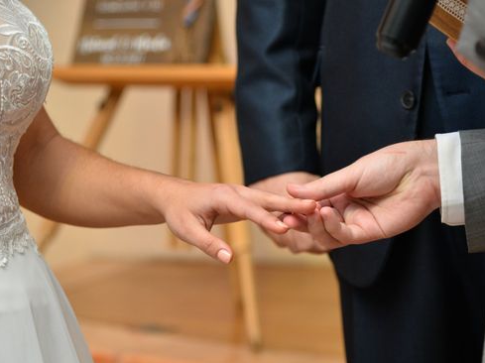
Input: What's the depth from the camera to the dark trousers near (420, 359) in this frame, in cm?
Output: Approximately 194.0 centimeters.
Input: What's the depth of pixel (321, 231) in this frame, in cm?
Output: Approximately 158.3 centimeters.
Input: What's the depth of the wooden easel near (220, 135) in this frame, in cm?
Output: Approximately 325.6 centimeters.
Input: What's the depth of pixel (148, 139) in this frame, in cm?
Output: Approximately 457.4 centimeters.
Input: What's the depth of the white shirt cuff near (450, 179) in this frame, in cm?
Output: Approximately 152.2 centimeters.
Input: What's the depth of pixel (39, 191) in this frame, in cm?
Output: Approximately 168.4 centimeters.
